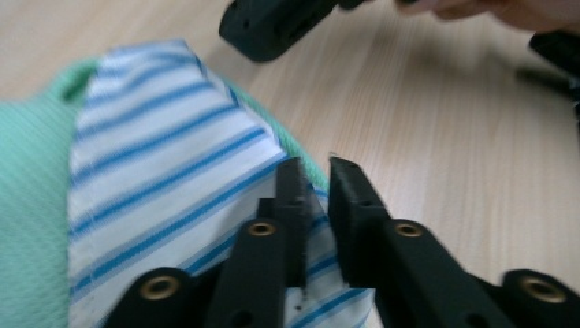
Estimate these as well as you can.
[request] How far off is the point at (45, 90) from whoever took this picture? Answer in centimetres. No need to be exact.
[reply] 14 centimetres.
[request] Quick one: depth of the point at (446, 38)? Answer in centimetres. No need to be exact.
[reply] It's about 23 centimetres away.
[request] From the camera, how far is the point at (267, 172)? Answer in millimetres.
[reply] I'd estimate 94 millimetres.
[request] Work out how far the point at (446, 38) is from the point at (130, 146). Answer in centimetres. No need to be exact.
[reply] About 24 centimetres apart.
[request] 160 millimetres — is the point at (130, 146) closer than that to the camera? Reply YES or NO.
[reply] YES
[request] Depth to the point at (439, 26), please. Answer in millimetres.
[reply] Around 232 millimetres.
